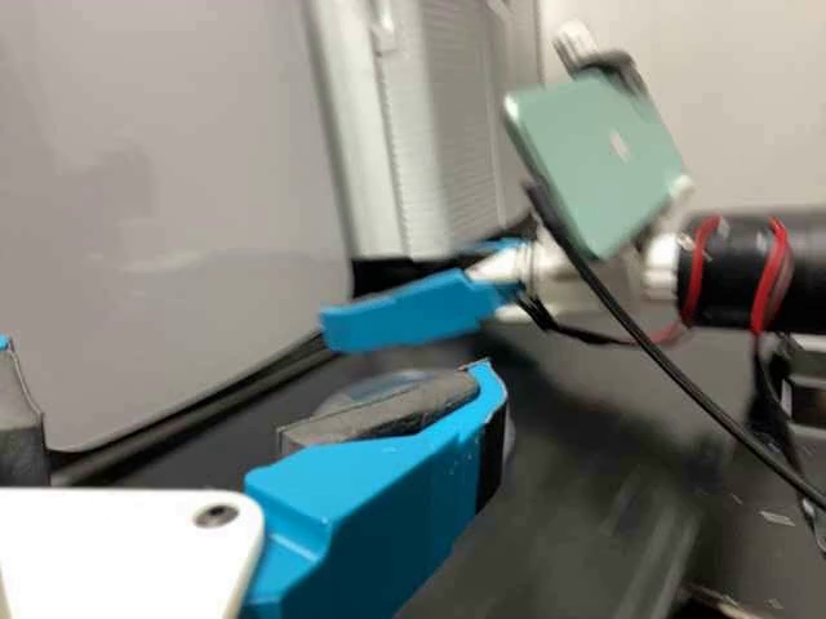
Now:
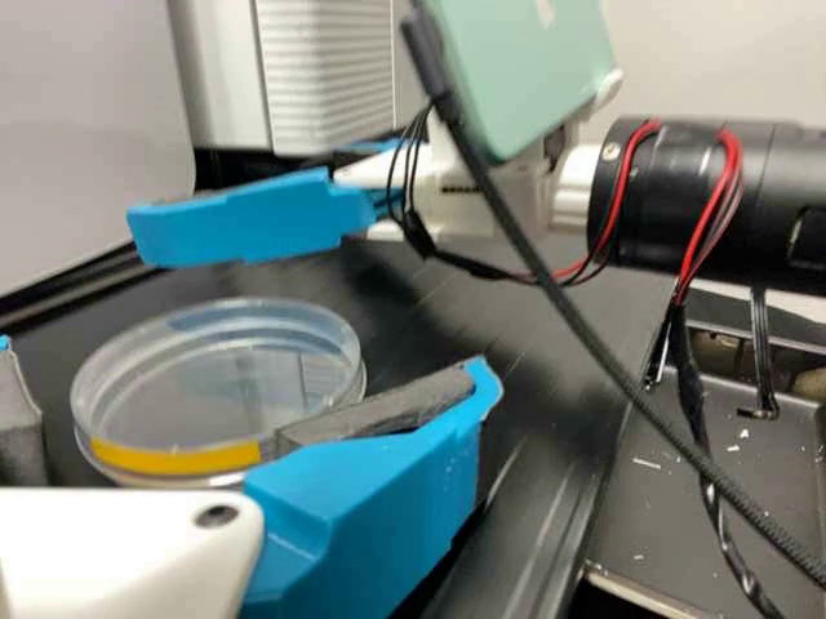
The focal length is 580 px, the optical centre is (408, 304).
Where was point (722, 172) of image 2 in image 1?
[773, 251]
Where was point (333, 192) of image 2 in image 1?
[472, 288]
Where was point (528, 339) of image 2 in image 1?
[637, 395]
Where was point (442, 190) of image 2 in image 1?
[555, 279]
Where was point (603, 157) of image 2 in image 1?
[679, 244]
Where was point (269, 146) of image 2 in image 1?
[406, 254]
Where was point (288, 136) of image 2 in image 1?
[419, 244]
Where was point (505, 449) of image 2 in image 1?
[623, 477]
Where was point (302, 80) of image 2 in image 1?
[427, 200]
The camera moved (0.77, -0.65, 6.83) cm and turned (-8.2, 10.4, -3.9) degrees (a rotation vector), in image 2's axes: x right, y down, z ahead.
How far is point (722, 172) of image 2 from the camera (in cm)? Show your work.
Match in image 1: (773, 251)
Lens distortion: small
With the camera's turn undone = (773, 251) rotated by (8.2, -10.4, 3.9) degrees = (650, 194)
Parallax in x = 650 - 722 = -72 px
Pixels from centre = 650 - 408 = 242 px
Depth = (focal length * move right - pixels from centre * move ahead) / parallax = (580 * 0.77 - 242 * 6.83) / (-72) = (446.6 - 1652.86) / (-72) = -1206.26 / (-72) = 16.8 cm
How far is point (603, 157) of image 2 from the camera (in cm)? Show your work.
Match in image 1: (679, 244)
Lens distortion: small
With the camera's turn undone = (679, 244) rotated by (8.2, -10.4, 3.9) degrees = (570, 179)
Parallax in x = 570 - 603 = -33 px
Pixels from centre = 570 - 408 = 162 px
Depth = (focal length * move right - pixels from centre * move ahead) / parallax = (580 * 0.77 - 162 * 6.83) / (-33) = (446.6 - 1106.46) / (-33) = -659.86 / (-33) = 20.0 cm
